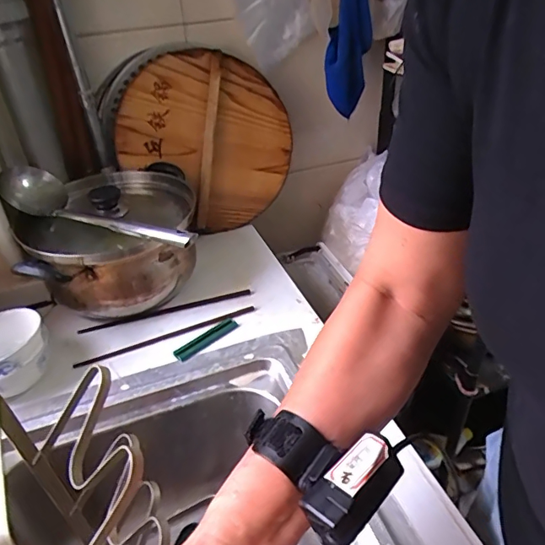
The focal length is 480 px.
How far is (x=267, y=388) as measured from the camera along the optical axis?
57.9 cm

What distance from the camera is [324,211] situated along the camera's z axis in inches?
45.21

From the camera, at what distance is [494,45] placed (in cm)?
21.4

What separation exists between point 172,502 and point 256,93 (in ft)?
2.173

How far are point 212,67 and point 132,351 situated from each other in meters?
0.501

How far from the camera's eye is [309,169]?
3.441 feet

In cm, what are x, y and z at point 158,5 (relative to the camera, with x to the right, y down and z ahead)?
(-18.7, -43.7, 78.5)

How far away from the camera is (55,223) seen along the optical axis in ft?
2.233

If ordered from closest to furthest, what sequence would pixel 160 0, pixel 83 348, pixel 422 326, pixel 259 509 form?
pixel 259 509 → pixel 422 326 → pixel 83 348 → pixel 160 0

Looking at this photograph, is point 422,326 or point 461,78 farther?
point 422,326

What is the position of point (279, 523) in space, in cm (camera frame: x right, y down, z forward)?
(0.4, 15.7, 30.1)

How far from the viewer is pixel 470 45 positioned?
22.7cm

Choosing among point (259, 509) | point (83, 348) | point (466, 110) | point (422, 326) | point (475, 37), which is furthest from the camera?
point (83, 348)

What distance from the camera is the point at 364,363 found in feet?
1.126

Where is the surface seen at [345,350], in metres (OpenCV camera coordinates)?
(0.052, 0.056, 0.345)

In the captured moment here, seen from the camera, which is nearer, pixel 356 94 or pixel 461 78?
pixel 461 78

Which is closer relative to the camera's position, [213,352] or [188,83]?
[213,352]

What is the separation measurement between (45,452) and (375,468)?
34.1 centimetres

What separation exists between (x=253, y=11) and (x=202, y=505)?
775 mm

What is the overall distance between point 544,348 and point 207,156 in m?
0.706

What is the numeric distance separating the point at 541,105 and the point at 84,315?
0.601m

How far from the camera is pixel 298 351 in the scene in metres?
0.614

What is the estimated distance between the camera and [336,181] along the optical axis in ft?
3.555
